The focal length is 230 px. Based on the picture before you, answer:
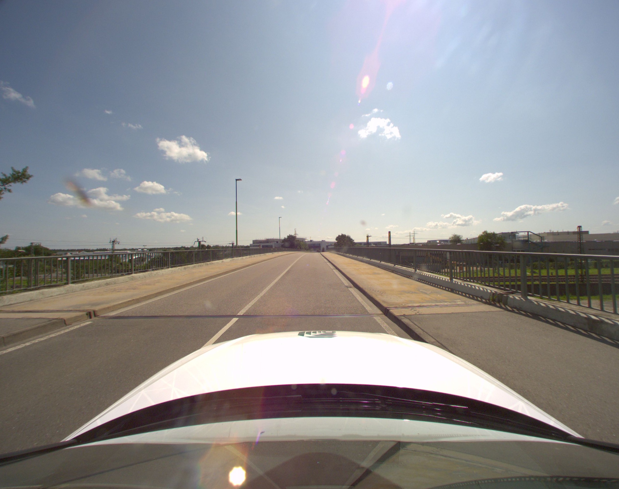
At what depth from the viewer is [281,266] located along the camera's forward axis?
16862mm

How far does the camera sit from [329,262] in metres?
19.8

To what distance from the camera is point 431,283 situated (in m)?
7.69

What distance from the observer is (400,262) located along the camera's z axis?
1136 centimetres

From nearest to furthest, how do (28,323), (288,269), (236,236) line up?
1. (28,323)
2. (288,269)
3. (236,236)

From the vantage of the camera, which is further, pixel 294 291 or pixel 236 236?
pixel 236 236

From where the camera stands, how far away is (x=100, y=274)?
27.2 feet

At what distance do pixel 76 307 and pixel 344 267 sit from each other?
11.7m

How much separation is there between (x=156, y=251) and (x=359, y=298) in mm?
10200

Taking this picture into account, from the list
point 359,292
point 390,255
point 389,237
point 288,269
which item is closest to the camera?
point 359,292

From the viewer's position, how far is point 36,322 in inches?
167

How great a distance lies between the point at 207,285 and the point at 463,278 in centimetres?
875

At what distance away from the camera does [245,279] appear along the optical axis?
10.6m

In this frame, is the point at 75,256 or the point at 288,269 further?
the point at 288,269

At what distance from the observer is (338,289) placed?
25.7ft

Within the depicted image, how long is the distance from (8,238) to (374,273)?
565 inches

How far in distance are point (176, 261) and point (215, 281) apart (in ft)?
15.1

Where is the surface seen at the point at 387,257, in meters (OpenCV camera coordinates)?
(4.21, 0.84, 13.31)

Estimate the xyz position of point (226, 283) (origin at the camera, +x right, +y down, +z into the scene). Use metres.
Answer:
(-3.56, 1.63, 9.48)

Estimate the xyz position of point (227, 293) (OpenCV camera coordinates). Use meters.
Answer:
(-2.80, 1.61, 7.49)

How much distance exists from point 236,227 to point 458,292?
2191 cm

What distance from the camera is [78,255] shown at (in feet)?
24.8

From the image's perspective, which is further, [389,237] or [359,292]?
[389,237]
